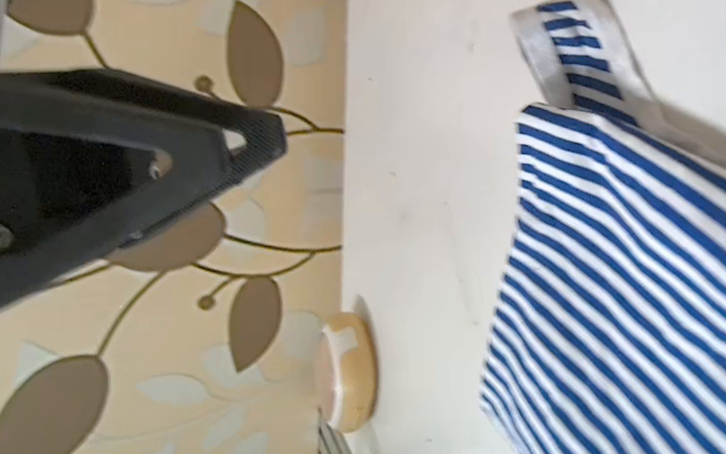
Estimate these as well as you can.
The camera's distance to the point at (210, 146) comes out to 0.220 meters.
In the real scene, the point at (290, 182) and the point at (597, 318) are separated by 0.584 meters, point to point.
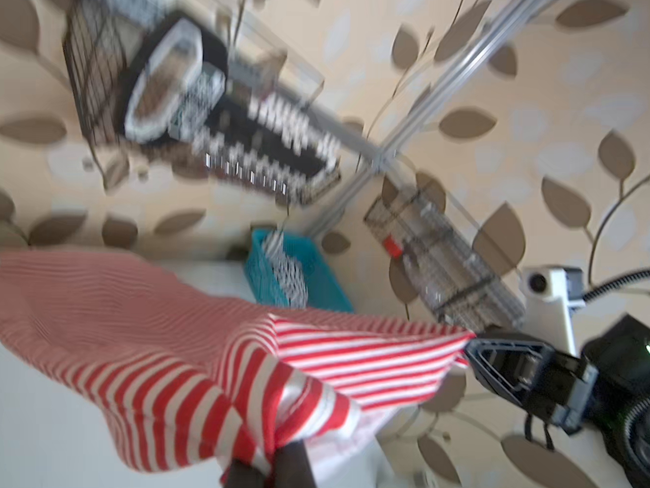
The camera's distance to the point at (637, 21) comes out to 0.681 meters.
In the real scene, the point at (408, 418) and the point at (400, 45) are separated by 0.778 meters, point to point.
